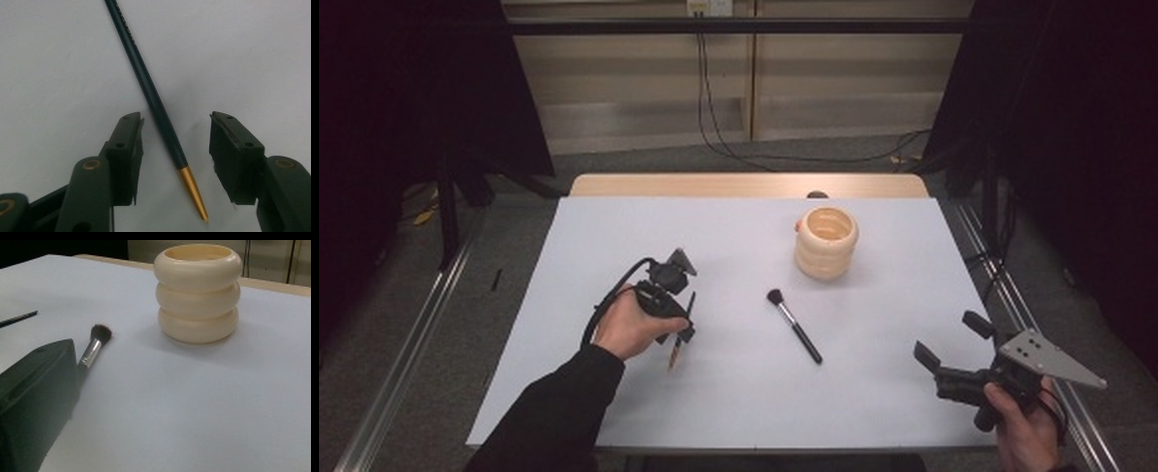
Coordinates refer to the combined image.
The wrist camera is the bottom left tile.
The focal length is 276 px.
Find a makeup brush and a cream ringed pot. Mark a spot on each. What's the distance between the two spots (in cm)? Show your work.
Makeup brush: at (93, 345), depth ≈ 31.3 cm
Cream ringed pot: at (197, 294), depth ≈ 29.5 cm
Gap across the image ≈ 13.1 cm
Depth gap = 31.3 − 29.5 = 1.8 cm
Distance = √(gap across the image² + depth gap²) = √(13.1² + 1.8²) = 13.2 cm
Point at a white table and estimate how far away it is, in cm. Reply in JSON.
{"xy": [271, 406], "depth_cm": 23.8}
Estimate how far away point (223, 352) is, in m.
0.313
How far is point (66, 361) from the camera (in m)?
0.078
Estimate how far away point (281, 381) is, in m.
0.266
